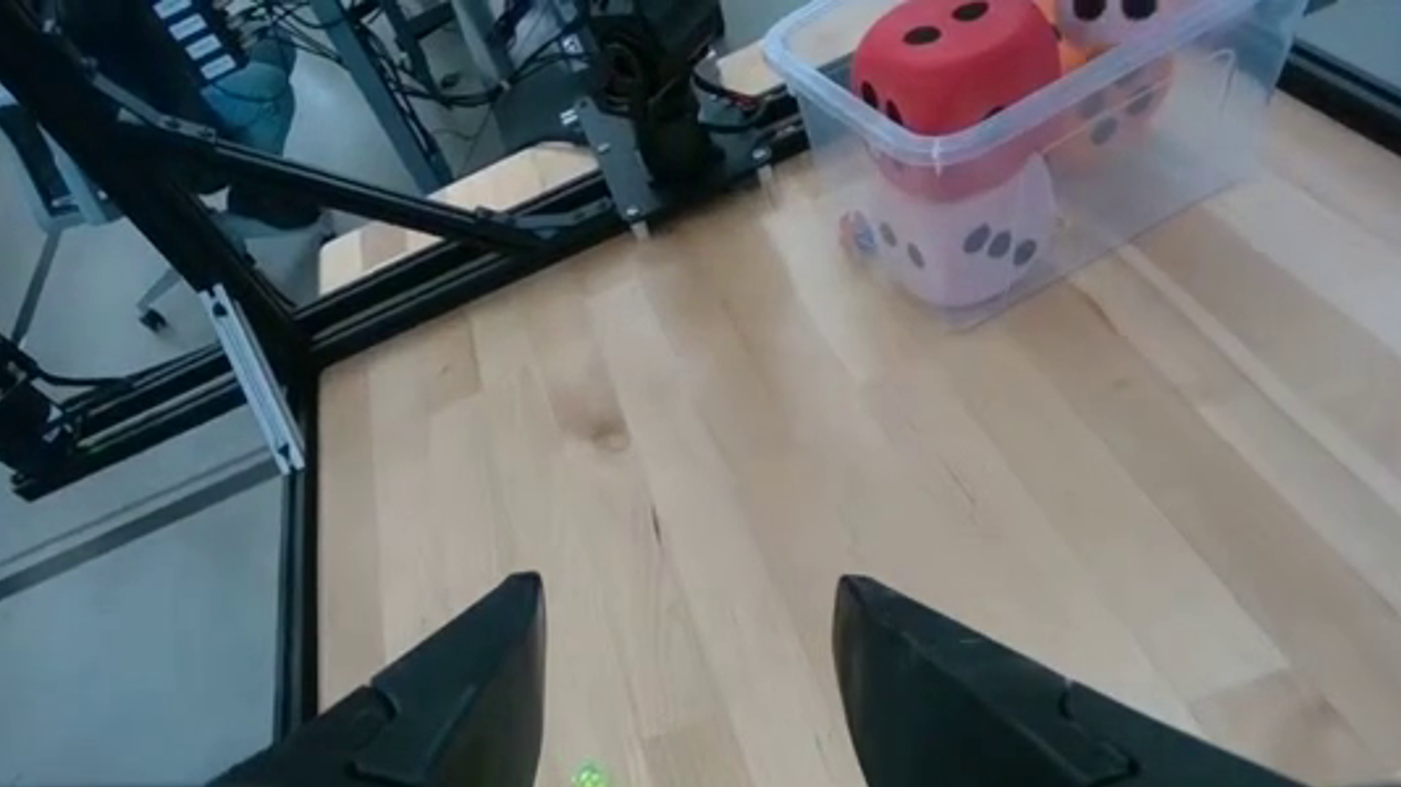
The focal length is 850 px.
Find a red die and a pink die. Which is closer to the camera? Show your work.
Red die: pixel (953, 56), depth ≈ 41.1 cm
Pink die: pixel (958, 247), depth ≈ 48.1 cm
Comparison: 41.1 < 48.1
Answer: red die
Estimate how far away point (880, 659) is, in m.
0.091
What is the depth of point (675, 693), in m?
0.444
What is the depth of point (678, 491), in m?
0.520
